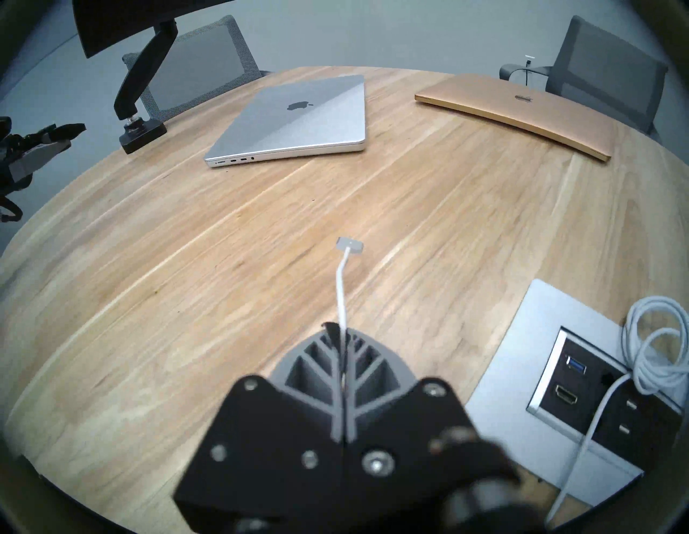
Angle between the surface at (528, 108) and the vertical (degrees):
89
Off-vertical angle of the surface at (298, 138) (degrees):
89
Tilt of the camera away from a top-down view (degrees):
39
